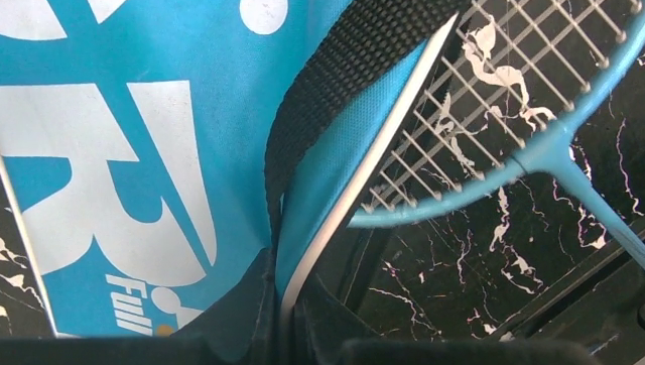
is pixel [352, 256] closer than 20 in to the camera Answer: Yep
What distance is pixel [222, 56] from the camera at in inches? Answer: 8.0 in
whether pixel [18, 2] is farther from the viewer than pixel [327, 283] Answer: Nope
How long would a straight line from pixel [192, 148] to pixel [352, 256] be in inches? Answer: 4.8 in
